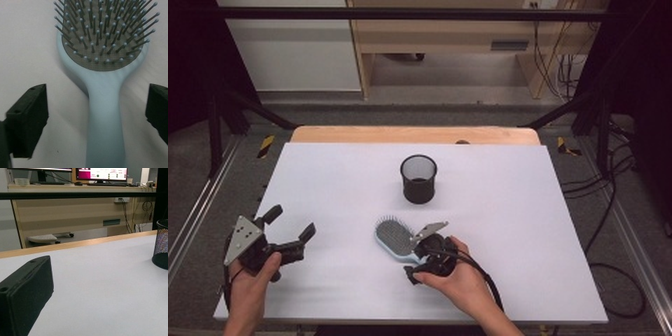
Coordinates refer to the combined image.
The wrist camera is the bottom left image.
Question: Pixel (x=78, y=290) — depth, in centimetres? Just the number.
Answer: 28

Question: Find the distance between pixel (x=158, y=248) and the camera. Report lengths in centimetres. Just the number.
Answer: 33

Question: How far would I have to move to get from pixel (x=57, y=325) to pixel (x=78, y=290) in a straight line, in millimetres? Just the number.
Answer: 77

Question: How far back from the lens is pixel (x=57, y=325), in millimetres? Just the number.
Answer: 214

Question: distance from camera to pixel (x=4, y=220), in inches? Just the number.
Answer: 51

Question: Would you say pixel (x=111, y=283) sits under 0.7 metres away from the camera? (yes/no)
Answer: Yes

